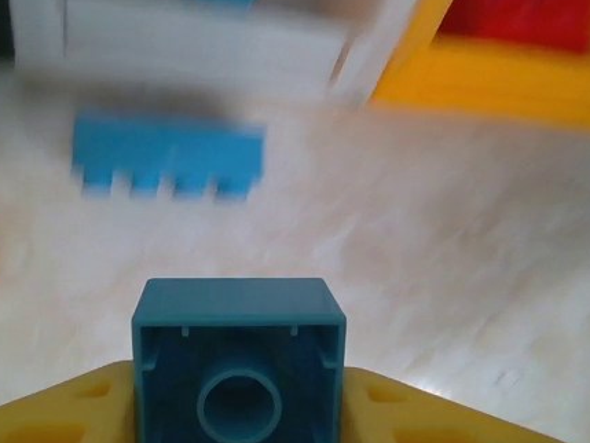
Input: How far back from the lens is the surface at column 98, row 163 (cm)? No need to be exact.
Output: Around 17 cm.
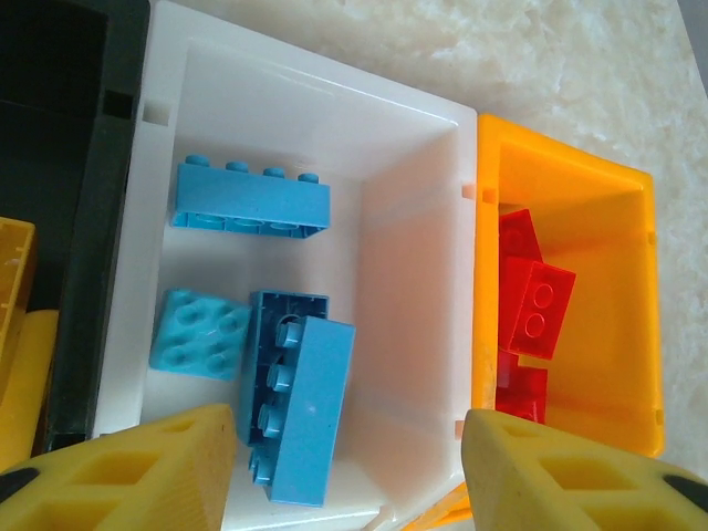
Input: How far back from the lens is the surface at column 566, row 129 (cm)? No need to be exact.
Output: Around 32 cm.
